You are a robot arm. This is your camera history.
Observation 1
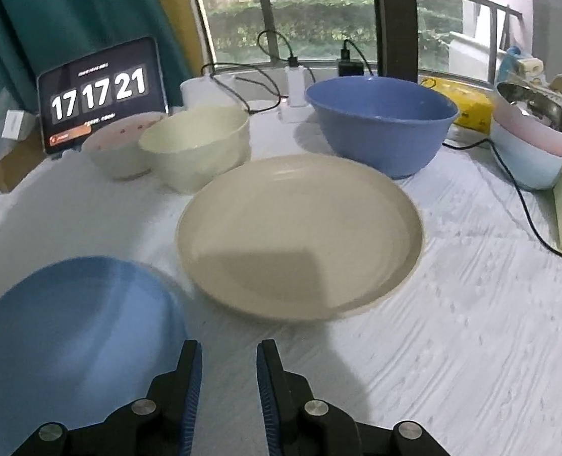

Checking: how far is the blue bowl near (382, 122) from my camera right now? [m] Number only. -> 0.239
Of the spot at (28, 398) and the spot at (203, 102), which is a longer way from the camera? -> spot at (203, 102)
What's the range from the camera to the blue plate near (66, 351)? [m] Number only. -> 0.167
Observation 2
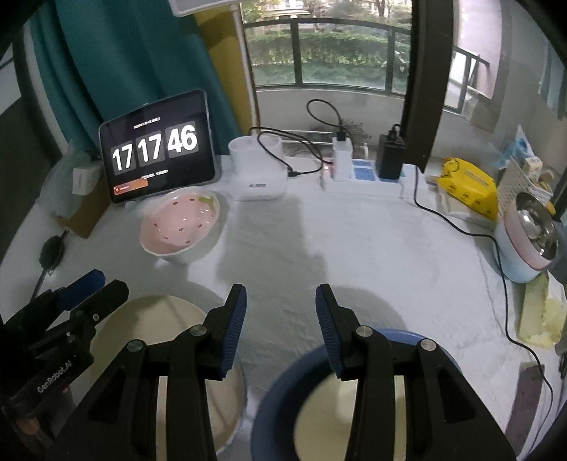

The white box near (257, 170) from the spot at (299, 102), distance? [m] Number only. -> 1.514
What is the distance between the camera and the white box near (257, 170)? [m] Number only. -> 0.355
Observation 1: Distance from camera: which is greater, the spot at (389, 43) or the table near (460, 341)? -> spot at (389, 43)
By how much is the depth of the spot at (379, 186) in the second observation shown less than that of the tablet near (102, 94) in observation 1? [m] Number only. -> 0.116
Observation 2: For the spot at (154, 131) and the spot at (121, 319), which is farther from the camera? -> spot at (154, 131)
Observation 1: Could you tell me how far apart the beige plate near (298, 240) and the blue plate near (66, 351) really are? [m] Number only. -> 0.199
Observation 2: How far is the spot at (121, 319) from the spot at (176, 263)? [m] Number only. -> 0.111
